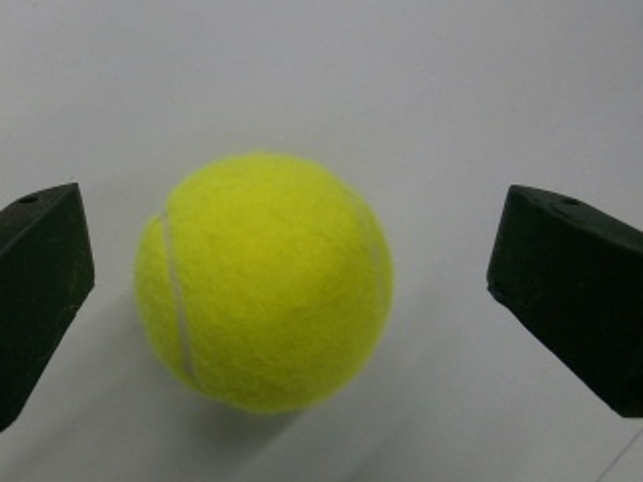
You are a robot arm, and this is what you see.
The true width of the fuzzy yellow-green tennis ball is 5.7 cm.
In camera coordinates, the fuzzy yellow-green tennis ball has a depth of 8.6 cm.
